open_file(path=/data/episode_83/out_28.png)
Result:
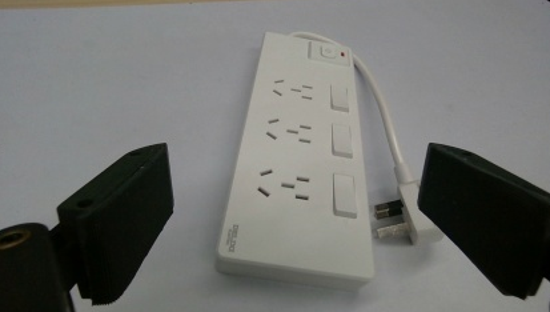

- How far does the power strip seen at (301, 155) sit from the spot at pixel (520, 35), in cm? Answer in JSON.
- {"value_cm": 42.8}
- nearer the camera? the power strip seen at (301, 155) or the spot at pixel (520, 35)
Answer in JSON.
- {"value": "power strip seen at (301, 155)"}
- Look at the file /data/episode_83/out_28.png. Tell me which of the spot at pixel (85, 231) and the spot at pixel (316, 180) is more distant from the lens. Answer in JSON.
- {"value": "spot at pixel (316, 180)"}
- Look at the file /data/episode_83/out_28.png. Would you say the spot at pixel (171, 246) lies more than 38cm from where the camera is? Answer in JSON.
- {"value": false}
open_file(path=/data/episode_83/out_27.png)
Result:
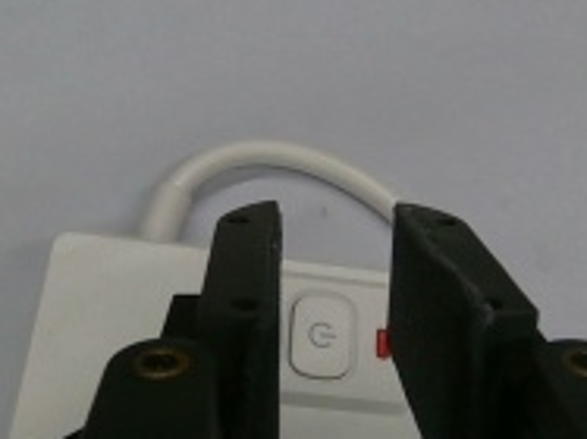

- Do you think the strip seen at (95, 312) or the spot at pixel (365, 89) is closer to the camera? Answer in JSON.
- {"value": "strip seen at (95, 312)"}
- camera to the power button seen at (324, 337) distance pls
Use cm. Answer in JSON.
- {"value_cm": 14.9}
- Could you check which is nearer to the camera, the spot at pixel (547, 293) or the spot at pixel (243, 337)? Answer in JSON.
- {"value": "spot at pixel (243, 337)"}
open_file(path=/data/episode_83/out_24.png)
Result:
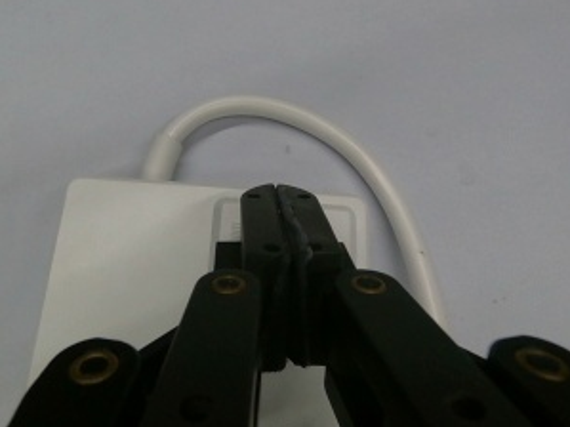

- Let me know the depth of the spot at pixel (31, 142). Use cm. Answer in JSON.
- {"value_cm": 14.3}
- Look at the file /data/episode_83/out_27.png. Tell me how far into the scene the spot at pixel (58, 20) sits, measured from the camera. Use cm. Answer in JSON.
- {"value_cm": 21.0}
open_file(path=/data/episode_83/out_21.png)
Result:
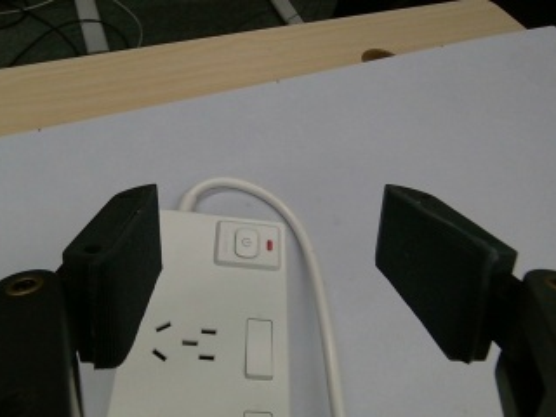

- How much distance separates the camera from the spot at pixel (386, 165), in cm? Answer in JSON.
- {"value_cm": 31.9}
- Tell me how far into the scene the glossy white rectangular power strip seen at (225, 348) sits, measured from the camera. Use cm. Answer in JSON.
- {"value_cm": 19.3}
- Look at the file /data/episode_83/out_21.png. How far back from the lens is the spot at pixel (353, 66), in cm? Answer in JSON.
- {"value_cm": 38.1}
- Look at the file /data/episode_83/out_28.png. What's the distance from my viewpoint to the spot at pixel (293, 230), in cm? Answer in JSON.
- {"value_cm": 16.4}
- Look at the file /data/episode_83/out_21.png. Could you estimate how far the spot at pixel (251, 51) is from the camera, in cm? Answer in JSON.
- {"value_cm": 38.3}
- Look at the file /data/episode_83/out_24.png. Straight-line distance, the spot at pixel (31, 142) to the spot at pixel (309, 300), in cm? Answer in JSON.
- {"value_cm": 12.4}
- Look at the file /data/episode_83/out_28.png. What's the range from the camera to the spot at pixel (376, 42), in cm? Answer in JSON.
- {"value_cm": 34.0}
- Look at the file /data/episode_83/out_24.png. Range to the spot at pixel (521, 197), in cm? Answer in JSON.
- {"value_cm": 15.6}
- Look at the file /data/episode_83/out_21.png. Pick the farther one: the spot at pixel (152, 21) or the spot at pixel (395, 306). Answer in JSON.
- {"value": "spot at pixel (152, 21)"}
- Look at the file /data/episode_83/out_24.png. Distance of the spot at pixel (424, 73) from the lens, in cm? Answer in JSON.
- {"value_cm": 17.0}
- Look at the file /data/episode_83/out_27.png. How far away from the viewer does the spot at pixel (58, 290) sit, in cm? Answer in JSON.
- {"value_cm": 14.7}
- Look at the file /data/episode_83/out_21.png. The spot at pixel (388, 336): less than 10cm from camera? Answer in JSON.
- {"value": false}
